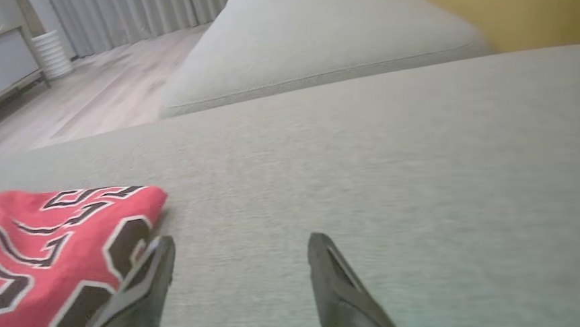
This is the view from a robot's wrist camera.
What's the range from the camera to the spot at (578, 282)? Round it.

14 centimeters

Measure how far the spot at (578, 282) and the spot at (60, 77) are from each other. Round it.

349 centimeters

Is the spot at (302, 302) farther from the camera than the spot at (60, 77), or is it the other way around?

the spot at (60, 77)

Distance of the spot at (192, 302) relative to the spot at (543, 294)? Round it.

15 centimeters

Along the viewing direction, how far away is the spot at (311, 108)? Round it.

32 centimeters

